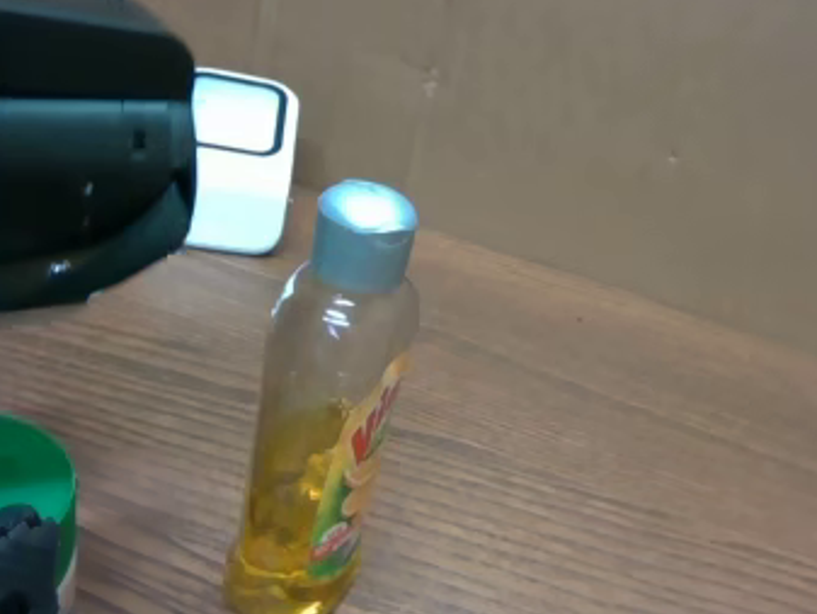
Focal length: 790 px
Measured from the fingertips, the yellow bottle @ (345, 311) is 15 centimetres away.
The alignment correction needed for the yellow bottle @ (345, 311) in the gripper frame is 4 centimetres to the left and 4 centimetres down.
